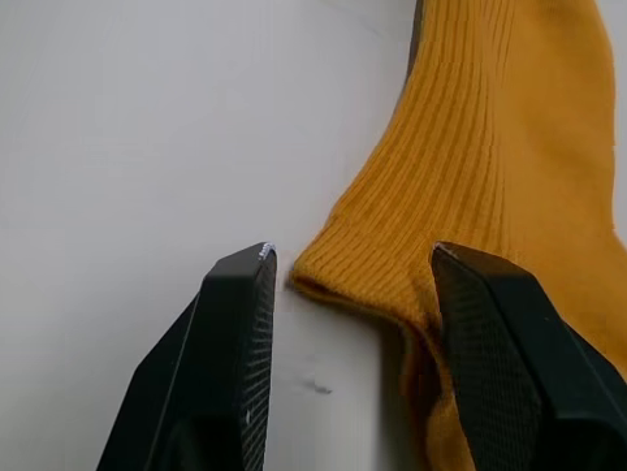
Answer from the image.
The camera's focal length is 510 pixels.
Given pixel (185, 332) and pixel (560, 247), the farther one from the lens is pixel (560, 247).
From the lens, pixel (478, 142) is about 12.7cm away.
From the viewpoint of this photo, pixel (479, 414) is 7.7cm away.
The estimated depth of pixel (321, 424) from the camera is 9.5cm.
